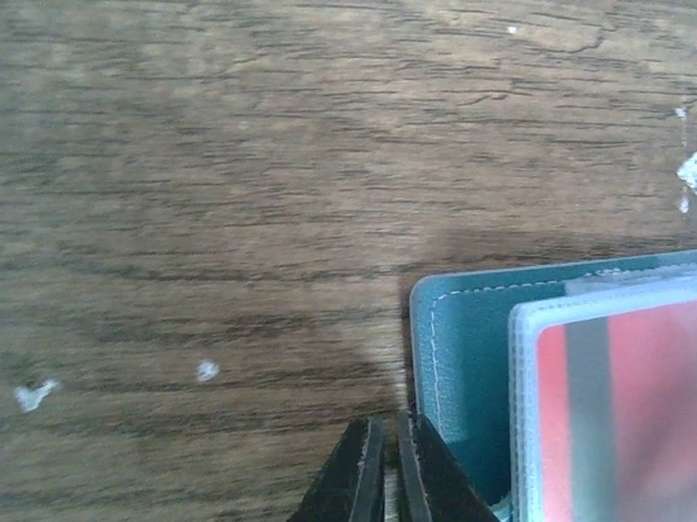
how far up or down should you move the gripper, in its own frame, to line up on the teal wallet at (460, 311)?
Up by 22 mm.
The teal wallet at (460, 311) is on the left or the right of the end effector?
Right.
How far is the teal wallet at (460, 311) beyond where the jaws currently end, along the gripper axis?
14 mm.
